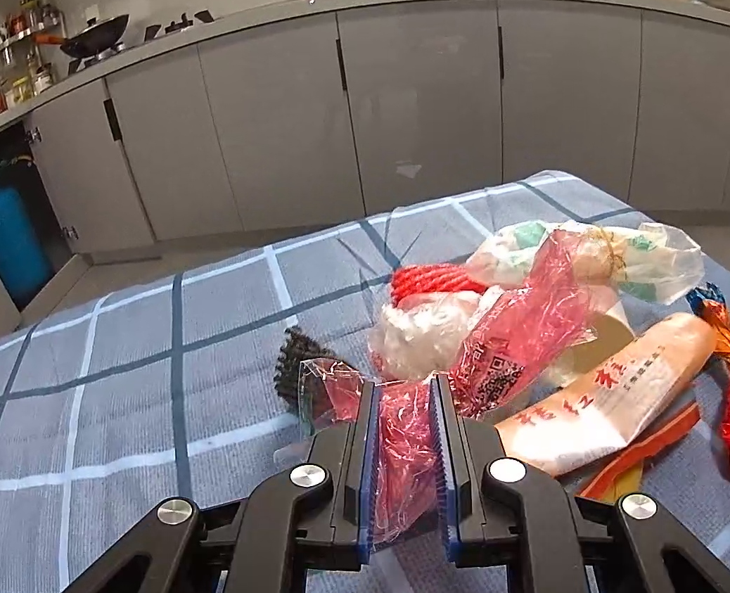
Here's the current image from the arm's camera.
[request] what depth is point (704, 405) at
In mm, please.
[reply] 219
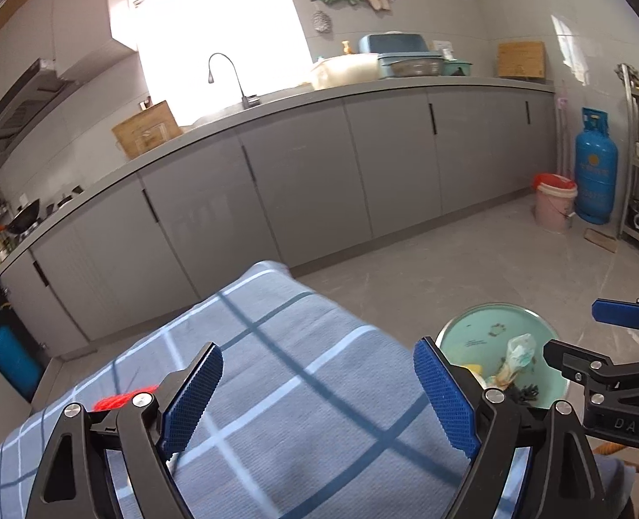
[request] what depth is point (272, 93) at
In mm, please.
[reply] 1329
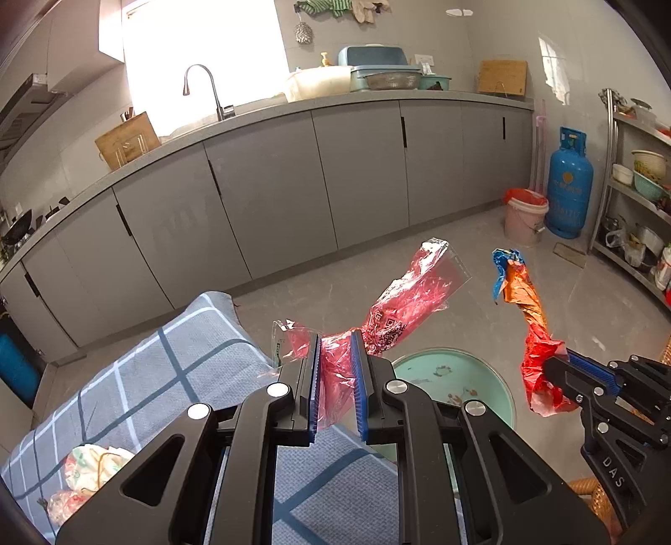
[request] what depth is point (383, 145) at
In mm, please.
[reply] 1016
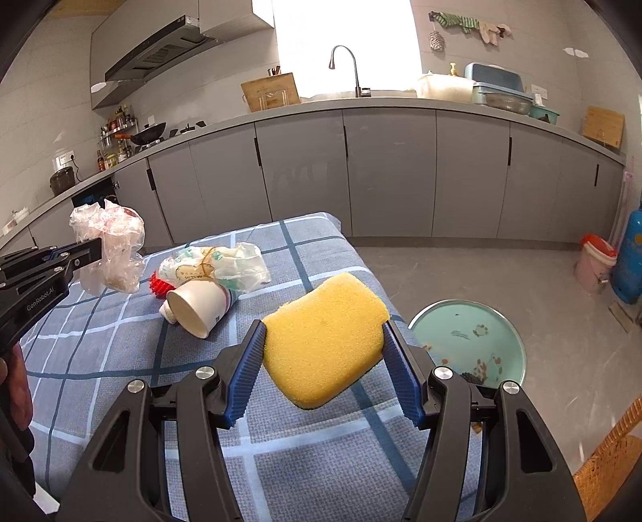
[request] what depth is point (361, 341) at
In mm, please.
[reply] 112
